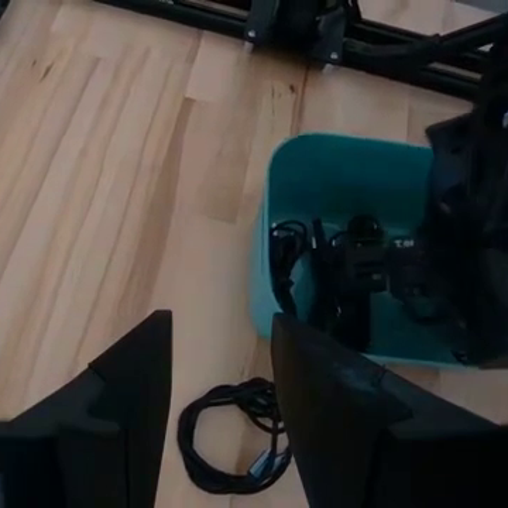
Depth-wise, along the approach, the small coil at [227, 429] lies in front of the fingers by 0.237 m.
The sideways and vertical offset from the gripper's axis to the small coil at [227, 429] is 0.025 m to the right and 0.230 m down.
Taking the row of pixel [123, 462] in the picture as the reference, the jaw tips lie above it.
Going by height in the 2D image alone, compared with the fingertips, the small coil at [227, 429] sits lower.
